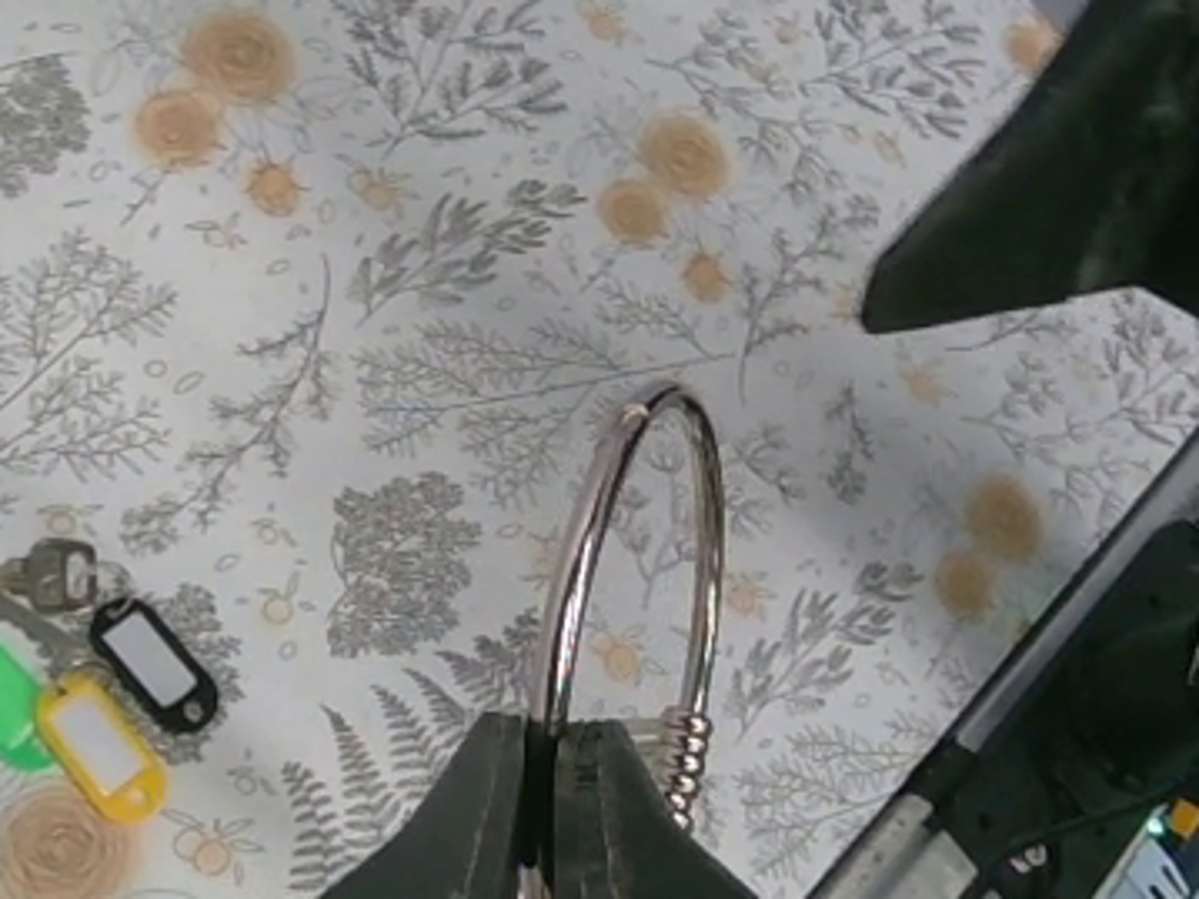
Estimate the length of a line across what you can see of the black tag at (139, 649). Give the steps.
Physical size ≈ 4.9 cm
Edge pixels: (103, 605), (203, 726)
Apparent size = √((203 − 103)² + (726 − 605)²) = 157 px
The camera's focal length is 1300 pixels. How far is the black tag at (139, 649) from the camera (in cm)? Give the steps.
Distance = focal length × physical size ÷ apparent size = 1300 × 4.9 ÷ 157 = 40.6 cm
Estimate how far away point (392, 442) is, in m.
0.457
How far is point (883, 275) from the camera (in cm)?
22.1
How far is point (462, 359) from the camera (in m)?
0.477
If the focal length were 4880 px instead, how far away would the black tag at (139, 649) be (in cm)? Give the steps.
Distance = focal length × physical size ÷ apparent size = 4880 × 4.9 ÷ 157 = 152.3 cm
